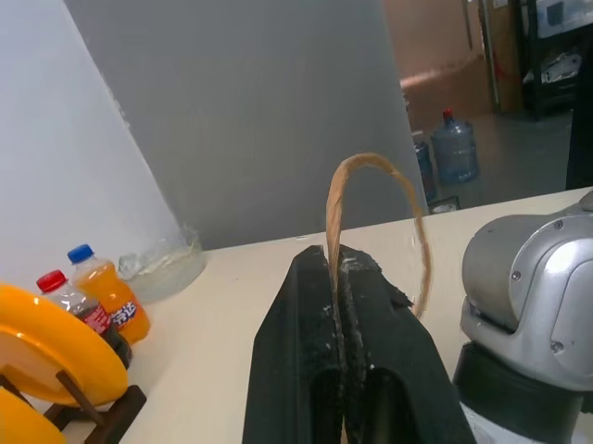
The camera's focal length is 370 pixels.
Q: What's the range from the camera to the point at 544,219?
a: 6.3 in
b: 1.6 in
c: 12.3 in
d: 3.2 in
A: a
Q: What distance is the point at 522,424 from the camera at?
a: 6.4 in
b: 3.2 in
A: a
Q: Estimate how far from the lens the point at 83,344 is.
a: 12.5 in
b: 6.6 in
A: a
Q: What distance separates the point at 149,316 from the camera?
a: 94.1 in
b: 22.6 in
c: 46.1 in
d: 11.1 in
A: b
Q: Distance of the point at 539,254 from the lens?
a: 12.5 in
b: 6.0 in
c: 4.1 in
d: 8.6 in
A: b
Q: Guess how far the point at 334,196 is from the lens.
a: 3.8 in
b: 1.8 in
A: a
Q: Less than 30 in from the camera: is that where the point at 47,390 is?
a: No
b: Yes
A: b
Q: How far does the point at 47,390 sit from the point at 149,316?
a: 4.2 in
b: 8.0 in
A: b
